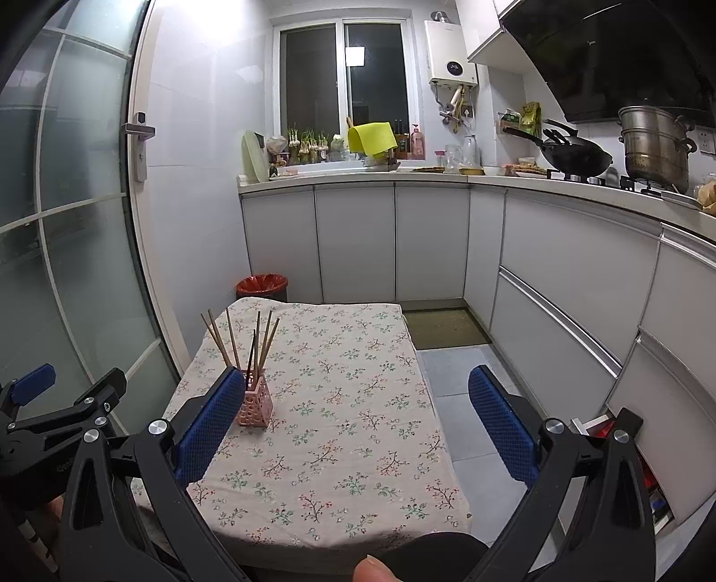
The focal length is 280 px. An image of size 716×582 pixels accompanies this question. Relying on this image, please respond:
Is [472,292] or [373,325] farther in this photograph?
[472,292]

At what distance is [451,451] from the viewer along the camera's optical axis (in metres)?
0.72

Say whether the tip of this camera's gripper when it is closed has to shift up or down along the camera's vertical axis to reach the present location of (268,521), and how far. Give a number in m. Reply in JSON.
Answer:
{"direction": "down", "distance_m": 0.313}

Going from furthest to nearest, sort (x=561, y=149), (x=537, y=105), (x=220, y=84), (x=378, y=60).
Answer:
1. (x=378, y=60)
2. (x=537, y=105)
3. (x=220, y=84)
4. (x=561, y=149)

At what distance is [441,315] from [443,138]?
1.22 metres

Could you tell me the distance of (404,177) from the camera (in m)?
1.26

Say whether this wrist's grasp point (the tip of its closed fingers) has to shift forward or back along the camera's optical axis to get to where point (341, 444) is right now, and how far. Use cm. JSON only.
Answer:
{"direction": "forward", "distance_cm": 32.5}

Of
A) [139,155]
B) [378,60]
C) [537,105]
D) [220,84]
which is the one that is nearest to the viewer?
[139,155]

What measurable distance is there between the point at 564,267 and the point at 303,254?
3.958 ft

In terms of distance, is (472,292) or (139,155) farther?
(472,292)

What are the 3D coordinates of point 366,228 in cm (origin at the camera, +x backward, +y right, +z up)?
(-138.4, 4.2, 32.6)

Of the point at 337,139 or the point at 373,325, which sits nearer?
the point at 373,325

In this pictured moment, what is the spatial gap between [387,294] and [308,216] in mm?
602

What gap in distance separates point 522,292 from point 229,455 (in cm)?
100.8

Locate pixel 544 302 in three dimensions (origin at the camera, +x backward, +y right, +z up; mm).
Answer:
(-742, 598, -31)

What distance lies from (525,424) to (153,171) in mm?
989

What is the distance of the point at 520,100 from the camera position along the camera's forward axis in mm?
1234

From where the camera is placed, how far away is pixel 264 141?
5.337ft

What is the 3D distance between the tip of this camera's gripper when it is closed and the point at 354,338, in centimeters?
66.8

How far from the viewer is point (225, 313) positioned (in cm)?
87.3

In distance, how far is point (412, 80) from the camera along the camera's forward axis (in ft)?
5.19

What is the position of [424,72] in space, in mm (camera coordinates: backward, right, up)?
(-1467, 475, 1576)

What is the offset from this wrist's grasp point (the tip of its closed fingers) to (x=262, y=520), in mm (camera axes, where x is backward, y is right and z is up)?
(-168, -147, -313)

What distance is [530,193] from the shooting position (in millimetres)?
755

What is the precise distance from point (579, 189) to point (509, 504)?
2.790 ft

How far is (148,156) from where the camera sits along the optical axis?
589mm

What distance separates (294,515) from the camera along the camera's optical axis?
31.2 cm
